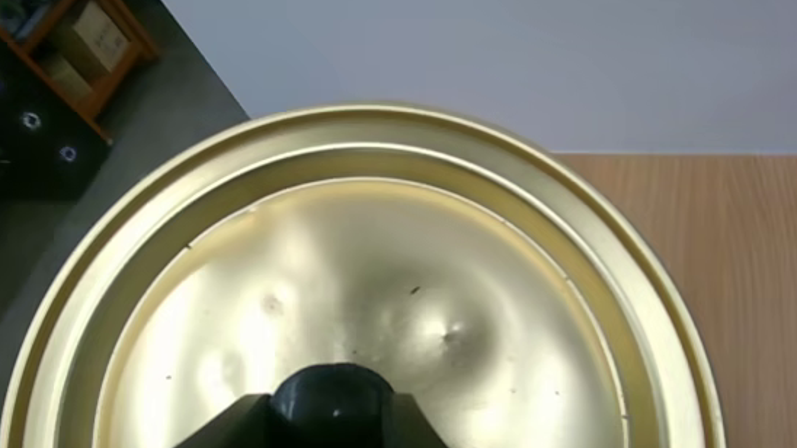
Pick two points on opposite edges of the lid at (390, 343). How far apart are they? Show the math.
Actual size ~ 16.4 cm
Endpoints: (47, 296), (713, 388)
Size in pixels = sqrt((713 - 47)**2 + (388 - 296)**2) = 672 px
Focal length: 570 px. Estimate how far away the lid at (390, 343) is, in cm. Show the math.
Depth = focal length * actual size / size in pixels = 570 * 16.4 / 672 = 13.9 cm
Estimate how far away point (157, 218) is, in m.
0.15
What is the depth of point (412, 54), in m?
0.45
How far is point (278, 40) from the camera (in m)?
0.48
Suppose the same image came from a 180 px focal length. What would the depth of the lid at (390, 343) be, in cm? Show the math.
Depth = focal length * actual size / size in pixels = 180 * 16.4 / 672 = 4.4 cm
